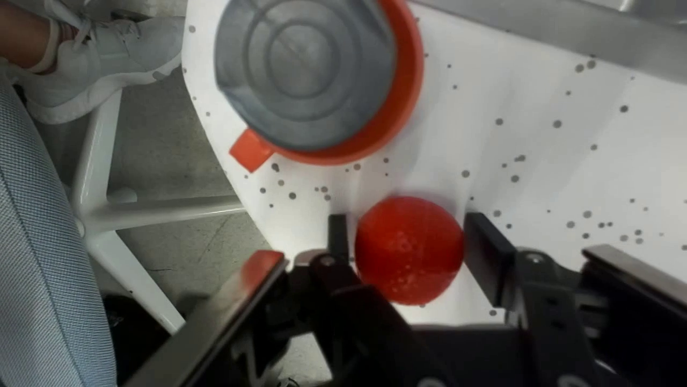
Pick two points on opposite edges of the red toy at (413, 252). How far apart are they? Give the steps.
True size ~ 4.2 cm
Edges: (363, 215), (452, 281)
Size in the image = sqrt((452 - 363)**2 + (281 - 215)**2) = 111 px
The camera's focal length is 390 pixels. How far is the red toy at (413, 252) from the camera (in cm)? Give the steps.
Distance from the camera = focal length * true size / size in the image = 390 * 4.2 / 111 = 14.8 cm
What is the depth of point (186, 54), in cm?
16.3
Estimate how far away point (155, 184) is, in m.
0.832
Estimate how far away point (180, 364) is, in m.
0.082
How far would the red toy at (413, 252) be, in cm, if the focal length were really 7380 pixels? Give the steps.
Distance from the camera = focal length * true size / size in the image = 7380 * 4.2 / 111 = 279.2 cm
